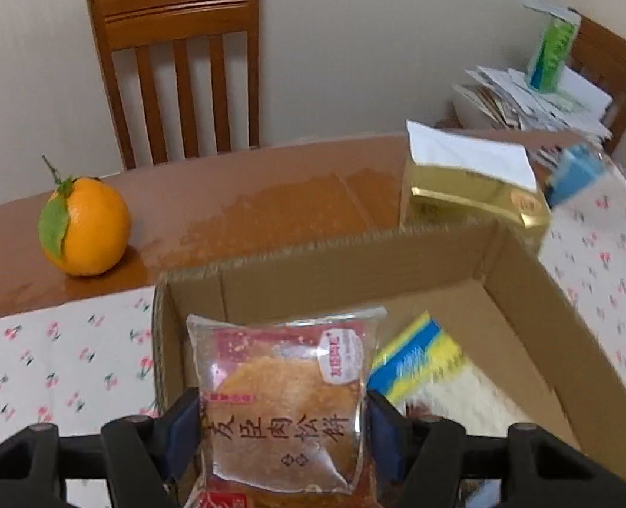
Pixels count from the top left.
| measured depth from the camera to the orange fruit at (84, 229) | 304 mm |
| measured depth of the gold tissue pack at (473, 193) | 355 mm |
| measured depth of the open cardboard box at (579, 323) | 242 mm |
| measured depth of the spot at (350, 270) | 297 mm |
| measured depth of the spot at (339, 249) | 280 mm |
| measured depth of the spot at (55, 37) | 814 mm |
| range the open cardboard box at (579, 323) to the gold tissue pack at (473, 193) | 151 mm |
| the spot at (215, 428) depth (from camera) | 130 mm |
